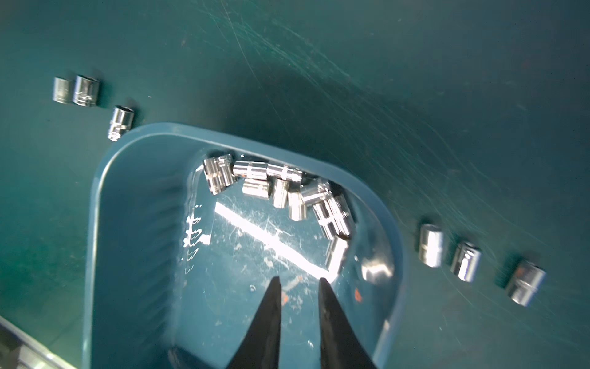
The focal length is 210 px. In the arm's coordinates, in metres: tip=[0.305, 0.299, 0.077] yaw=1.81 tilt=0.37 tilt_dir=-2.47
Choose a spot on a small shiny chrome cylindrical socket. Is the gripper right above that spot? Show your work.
Small shiny chrome cylindrical socket: at (527, 277)
Spot straight below the gripper: (308, 239)
Error right in the picture ≈ 0.145 m
Error up in the picture ≈ -0.015 m
Picture right, in the arm's axes = (cos(yaw), sin(yaw)) = (cos(1.81), sin(1.81)) = (-0.237, 0.972)
Picture up, in the arm's axes = (-sin(yaw), cos(yaw)) = (-0.972, -0.237)
Move = error right · picture right + error up · picture up = 0.145 · (-0.237, 0.972) + (-0.015) · (-0.972, -0.237) = (-0.020, 0.144) m
New position = tip + move = (0.305, 0.299) + (-0.020, 0.144) = (0.285, 0.443) m
Distance to move = √((-0.020)² + 0.144²) = 0.145 m
Lined up (within 0.02 m)? 0.145 ≥ 0.02, so no
